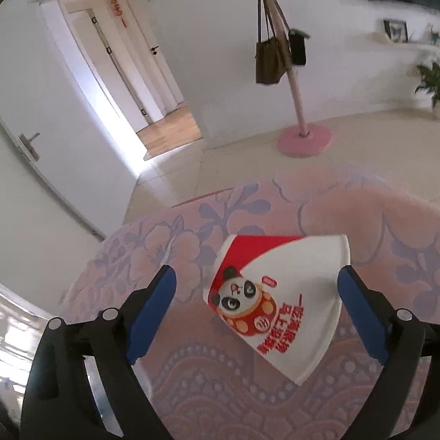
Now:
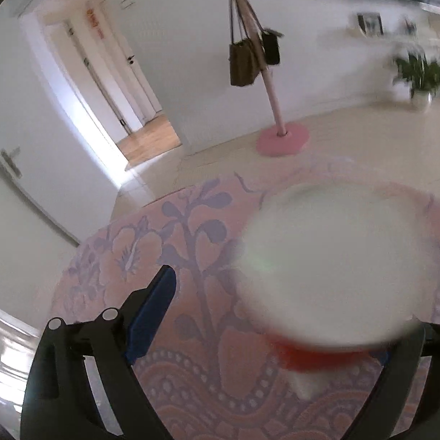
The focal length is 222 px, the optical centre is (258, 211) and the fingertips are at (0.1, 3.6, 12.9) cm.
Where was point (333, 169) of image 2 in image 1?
[365, 186]
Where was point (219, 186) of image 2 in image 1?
[258, 193]
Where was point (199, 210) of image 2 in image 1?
[238, 214]
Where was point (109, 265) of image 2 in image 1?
[142, 261]
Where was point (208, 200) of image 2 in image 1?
[247, 205]
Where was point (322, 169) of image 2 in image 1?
[356, 185]
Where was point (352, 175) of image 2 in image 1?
[382, 193]
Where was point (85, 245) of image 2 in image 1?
[113, 238]
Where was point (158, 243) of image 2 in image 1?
[196, 243]
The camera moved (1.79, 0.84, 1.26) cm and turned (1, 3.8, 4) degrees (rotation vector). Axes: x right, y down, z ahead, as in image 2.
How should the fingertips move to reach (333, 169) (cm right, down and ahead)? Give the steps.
Same point in image 1: (365, 186)
Lens distortion: too large to triangulate
Estimated depth ≈ 16.2 cm
Right of the camera ≈ 5.7 cm
Down from the camera ≈ -3.2 cm
From the fingertips = (right, down, depth) − fingertips = (5.7, -3.2, 16.2) − (0.1, 3.6, 12.9) = (5.6, -6.8, 3.3) cm
If I closed now, would that point be between the fingertips? no
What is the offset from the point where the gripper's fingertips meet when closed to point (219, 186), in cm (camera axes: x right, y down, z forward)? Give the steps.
Same point in image 1: (258, 193)
Lens distortion: small
Without the rotation = (258, 193) rotated by (-1, -3.8, -4) degrees = (242, 197)
Shift in x = 242 − 219 = 23 px
Pixels from centre = 242 − 258 = -16 px
Depth = (focal length × move right − pixels from centre × move ahead) ÷ shift = (222 × 1.79 − (-16) × 1.26) ÷ 23 = (397.38 − (-20.16)) ÷ 23 = 417.54 ÷ 23 = 18.2 cm
Right of the camera = (x − centre x) × depth ÷ focal length = (219 − 258) × 18.2 ÷ 222 = -3.2 cm
Down from the camera = (y − centre y) × depth ÷ focal length = (186 − 211) × 18.2 ÷ 222 = -2.0 cm
From the fingertips = (right, down, depth) − fingertips = (-3.2, -2.0, 18.2) − (0.1, 3.6, 12.9) = (-3.3, -5.6, 5.3) cm
If I closed now, would that point be between the fingertips? no
